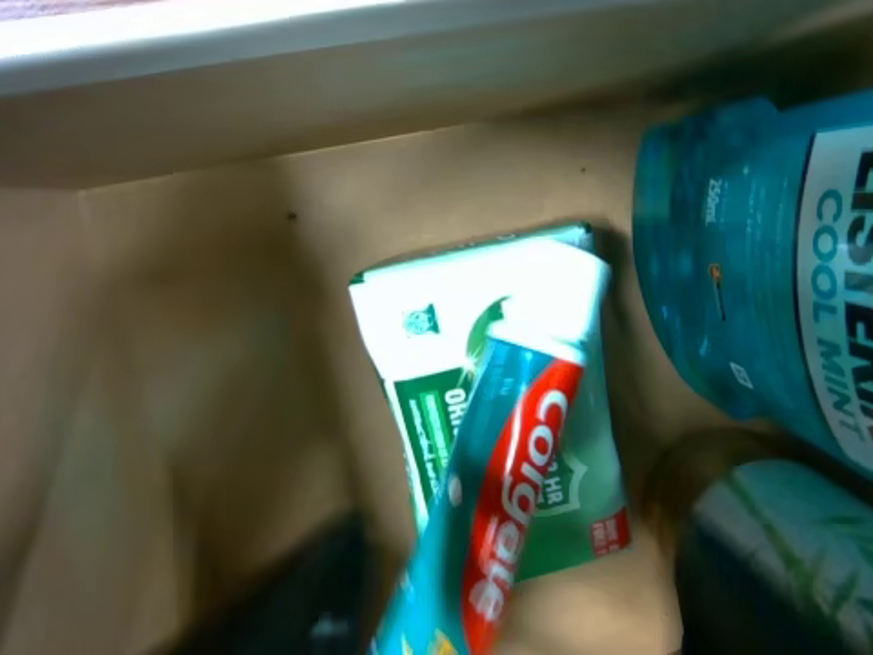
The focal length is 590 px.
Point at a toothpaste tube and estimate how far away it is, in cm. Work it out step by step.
Pixel: (442, 615)
Edge pixels: (456, 443), (544, 477)
Span in the image = √((544 - 456)² + (477 - 443)²) = 94 px
Physical span ≈ 1.9 cm
Distance from the camera = focal length × physical span / span in the image = 590 × 1.9 / 94 = 11.9 cm
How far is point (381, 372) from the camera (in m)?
0.14
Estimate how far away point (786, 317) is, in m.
0.10
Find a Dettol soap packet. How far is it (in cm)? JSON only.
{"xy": [431, 299], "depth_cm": 13.5}
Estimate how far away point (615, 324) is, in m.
0.17
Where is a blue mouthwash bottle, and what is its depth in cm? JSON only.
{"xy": [782, 242], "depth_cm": 9.6}
